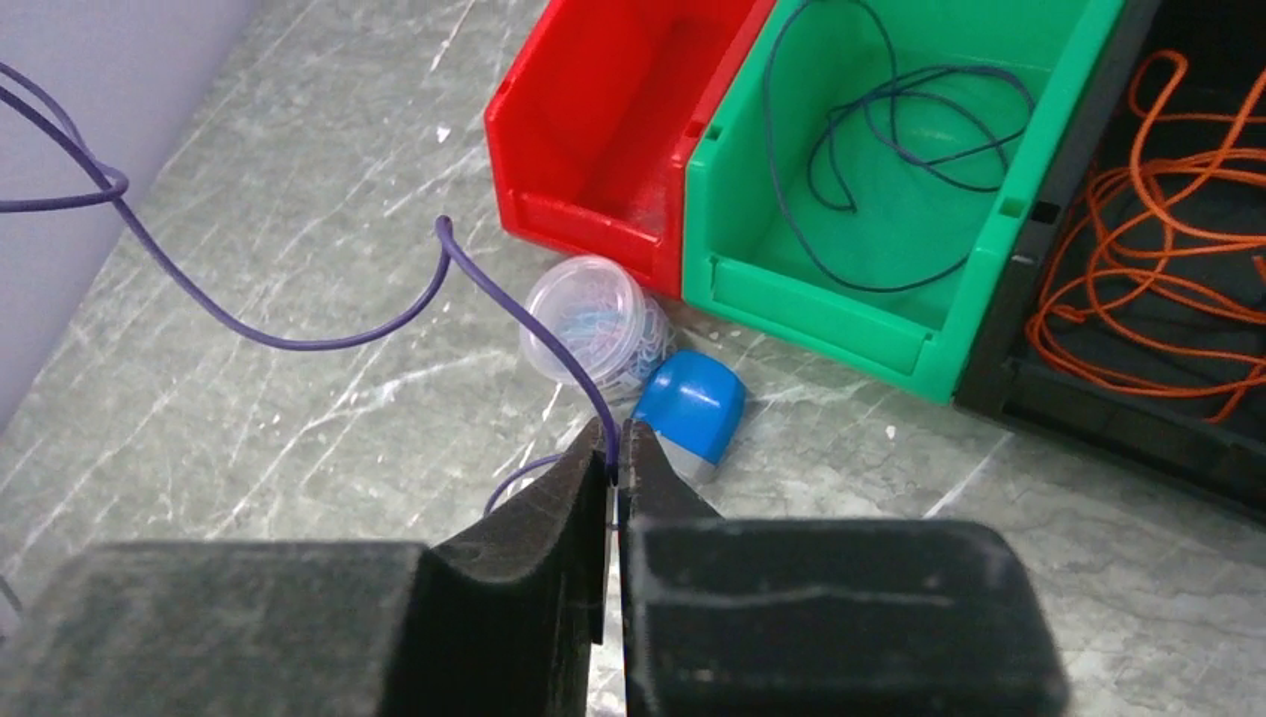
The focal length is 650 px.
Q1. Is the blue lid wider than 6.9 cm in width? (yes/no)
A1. no

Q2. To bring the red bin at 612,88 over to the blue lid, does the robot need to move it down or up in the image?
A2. down

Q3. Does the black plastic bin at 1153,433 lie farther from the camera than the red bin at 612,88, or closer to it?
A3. closer

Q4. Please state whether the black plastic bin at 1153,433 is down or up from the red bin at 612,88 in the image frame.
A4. down

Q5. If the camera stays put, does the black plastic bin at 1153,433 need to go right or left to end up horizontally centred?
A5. left

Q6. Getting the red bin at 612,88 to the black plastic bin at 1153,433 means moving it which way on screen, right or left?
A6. right

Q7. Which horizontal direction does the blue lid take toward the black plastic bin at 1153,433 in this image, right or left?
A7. right

